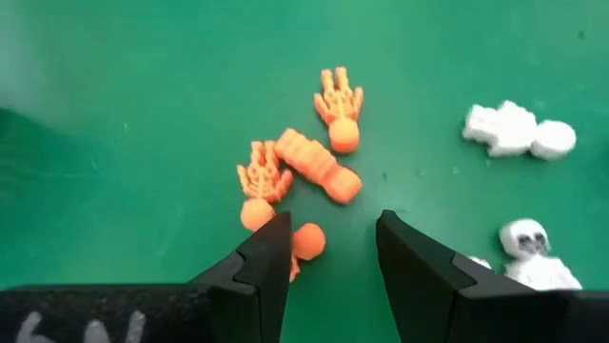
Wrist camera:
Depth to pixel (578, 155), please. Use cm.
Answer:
From where the picture was taken, pixel (578, 155) is about 12 cm away.
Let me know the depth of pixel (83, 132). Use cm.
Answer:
Pixel (83, 132) appears at a camera distance of 14 cm.
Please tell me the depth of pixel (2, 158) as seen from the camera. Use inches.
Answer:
Relative to the camera, pixel (2, 158) sits at a depth of 6 in.
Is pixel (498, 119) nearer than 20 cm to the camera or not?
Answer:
yes
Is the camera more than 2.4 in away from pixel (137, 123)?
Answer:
yes
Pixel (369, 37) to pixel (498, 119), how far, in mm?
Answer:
The Euclidean distance from pixel (369, 37) to pixel (498, 119) measures 65 mm.
